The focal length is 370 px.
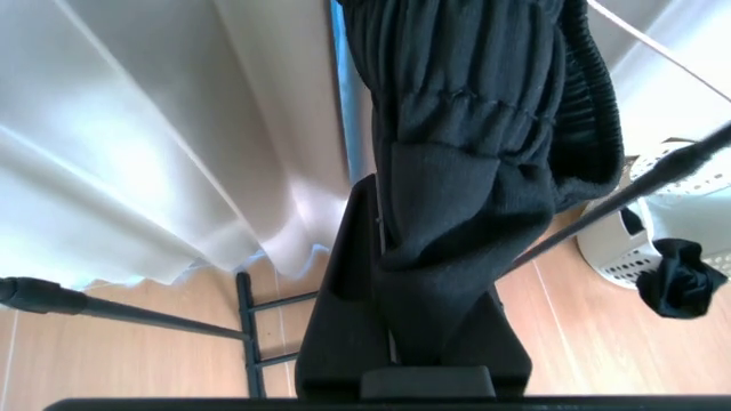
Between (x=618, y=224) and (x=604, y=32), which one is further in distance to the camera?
(x=618, y=224)

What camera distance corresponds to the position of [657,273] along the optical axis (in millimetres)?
891

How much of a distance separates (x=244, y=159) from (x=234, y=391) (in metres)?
0.807

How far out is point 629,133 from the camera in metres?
0.816

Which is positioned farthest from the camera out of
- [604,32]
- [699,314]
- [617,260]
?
[617,260]

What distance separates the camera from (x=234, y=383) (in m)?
1.108

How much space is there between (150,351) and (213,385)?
0.773ft

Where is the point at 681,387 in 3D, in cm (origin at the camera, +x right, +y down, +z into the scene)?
(92.9, 52.8, 107.5)

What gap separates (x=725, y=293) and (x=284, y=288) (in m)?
1.423

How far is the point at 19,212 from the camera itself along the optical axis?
0.664m

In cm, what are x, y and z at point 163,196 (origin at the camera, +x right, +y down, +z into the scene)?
(-36.3, -1.8, 67.7)

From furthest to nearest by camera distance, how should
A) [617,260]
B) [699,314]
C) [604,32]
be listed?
[617,260] → [699,314] → [604,32]

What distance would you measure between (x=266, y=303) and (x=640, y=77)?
1.106 meters

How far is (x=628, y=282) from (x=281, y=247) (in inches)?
40.85

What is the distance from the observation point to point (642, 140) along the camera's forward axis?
81.2cm

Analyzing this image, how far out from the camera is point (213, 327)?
0.834 metres

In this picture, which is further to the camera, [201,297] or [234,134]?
[201,297]

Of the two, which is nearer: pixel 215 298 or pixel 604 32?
pixel 604 32

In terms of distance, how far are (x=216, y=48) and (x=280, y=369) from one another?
3.152 feet

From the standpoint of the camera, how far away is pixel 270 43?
454mm

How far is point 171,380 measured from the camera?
43.86 inches

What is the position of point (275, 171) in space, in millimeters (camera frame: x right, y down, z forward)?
(-165, -66, 710)

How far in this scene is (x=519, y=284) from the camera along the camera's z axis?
1.222 m
